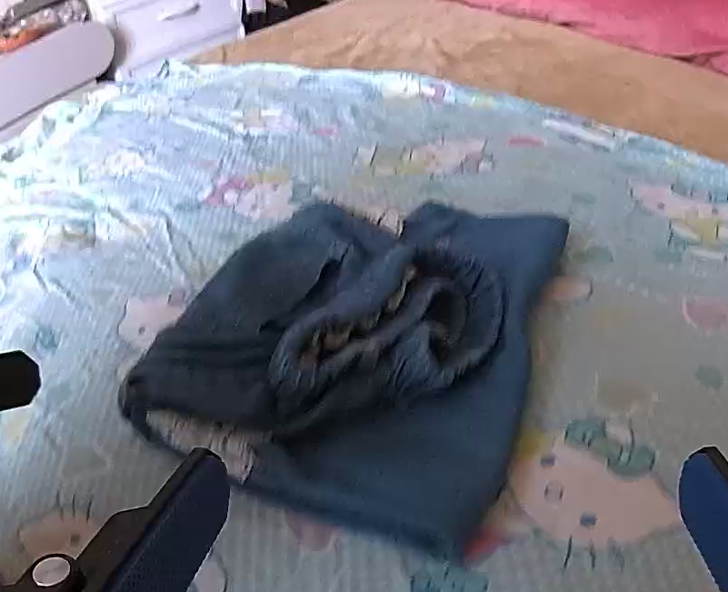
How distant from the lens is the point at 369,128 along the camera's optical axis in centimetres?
58.0

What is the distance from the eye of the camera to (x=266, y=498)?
0.246 meters

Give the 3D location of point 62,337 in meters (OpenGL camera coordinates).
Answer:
(-0.226, -0.030, -0.373)

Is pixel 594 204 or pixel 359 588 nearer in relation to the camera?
pixel 359 588

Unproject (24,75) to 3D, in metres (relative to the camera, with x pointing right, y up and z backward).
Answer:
(-0.990, 0.612, -1.291)

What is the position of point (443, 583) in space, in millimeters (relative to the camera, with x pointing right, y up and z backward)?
(28, -114, -200)

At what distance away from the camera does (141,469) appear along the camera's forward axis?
27.2 cm

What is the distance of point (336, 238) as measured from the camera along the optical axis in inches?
13.19

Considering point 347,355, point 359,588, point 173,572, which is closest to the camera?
point 173,572

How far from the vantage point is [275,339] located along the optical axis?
26.5 cm

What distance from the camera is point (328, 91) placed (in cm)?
69.7

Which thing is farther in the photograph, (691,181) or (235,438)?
(691,181)

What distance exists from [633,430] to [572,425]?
0.031 m

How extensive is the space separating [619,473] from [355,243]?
19.4cm

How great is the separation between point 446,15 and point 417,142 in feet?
2.184

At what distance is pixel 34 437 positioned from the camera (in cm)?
29.9

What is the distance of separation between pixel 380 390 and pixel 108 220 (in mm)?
384

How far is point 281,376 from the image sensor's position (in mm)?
245

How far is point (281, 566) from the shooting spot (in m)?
0.219

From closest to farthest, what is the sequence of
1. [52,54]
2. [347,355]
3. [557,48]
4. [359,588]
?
[359,588], [347,355], [557,48], [52,54]

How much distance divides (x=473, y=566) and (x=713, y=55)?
810mm

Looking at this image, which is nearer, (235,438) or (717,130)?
(235,438)

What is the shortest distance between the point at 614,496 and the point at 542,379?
78 mm
